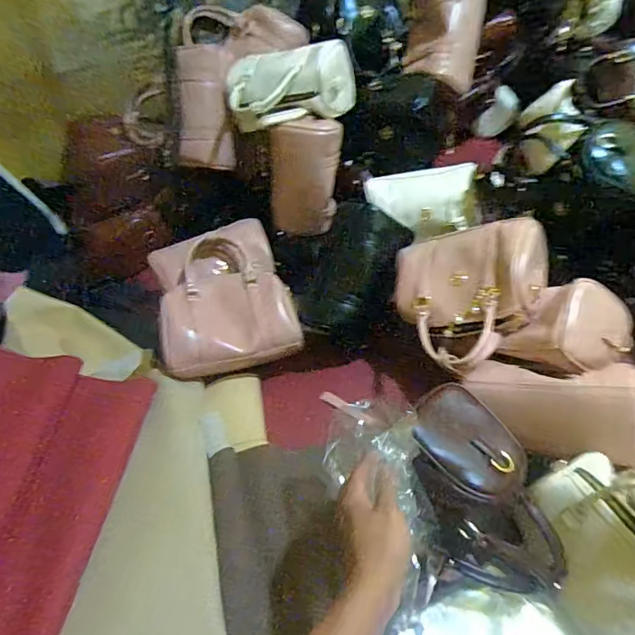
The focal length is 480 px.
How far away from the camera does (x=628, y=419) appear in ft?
1.898

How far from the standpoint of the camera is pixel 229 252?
919 millimetres

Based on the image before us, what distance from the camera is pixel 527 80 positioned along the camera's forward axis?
4.199 feet

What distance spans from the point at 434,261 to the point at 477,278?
87mm

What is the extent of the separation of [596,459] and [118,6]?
4.057ft

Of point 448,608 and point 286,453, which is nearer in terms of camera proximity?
point 448,608

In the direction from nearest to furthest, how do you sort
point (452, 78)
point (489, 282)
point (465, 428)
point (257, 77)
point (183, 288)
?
point (465, 428) < point (489, 282) < point (183, 288) < point (257, 77) < point (452, 78)

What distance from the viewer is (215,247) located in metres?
0.926

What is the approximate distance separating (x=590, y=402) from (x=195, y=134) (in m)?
0.847

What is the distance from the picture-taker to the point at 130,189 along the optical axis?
102.4 cm

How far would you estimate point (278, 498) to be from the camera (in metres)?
0.657

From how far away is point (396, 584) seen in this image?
1.293ft

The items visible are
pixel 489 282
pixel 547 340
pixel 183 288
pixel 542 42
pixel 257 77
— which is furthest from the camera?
pixel 542 42

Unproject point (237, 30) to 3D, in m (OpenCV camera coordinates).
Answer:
(-0.169, -0.605, 1.050)

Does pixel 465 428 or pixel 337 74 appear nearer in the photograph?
pixel 465 428

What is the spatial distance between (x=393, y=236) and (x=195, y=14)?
2.280 feet

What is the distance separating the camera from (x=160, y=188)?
1.066 metres

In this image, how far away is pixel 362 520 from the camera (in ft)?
1.339

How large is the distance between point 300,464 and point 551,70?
1206mm

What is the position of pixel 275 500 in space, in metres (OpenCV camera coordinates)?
(-0.057, 0.250, 0.654)

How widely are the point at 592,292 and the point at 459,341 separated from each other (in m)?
0.202

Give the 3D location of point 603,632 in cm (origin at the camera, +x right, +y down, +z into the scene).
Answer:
(31.4, 34.6, 51.3)

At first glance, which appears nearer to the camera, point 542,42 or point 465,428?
point 465,428
